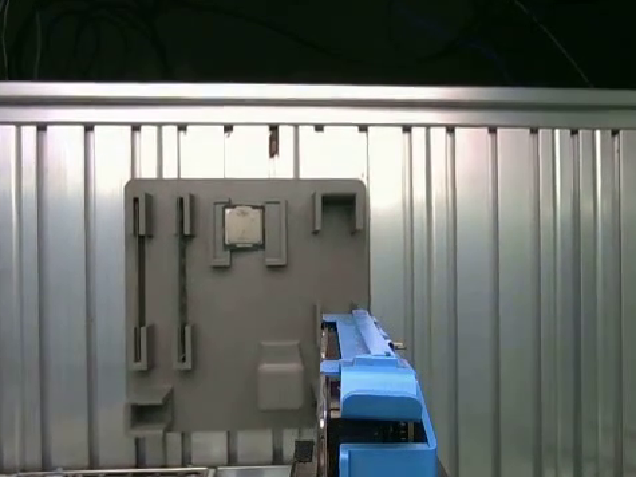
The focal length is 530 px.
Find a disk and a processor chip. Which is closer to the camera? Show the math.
Disk: at (378, 440), depth ≈ 11.3 cm
Processor chip: at (244, 227), depth ≈ 44.9 cm
Comparison: 11.3 < 44.9
Closer: disk
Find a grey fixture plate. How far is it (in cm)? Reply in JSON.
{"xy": [204, 374], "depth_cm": 45.4}
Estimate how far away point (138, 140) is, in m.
0.462
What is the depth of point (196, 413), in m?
0.454
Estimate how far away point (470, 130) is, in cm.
48.6
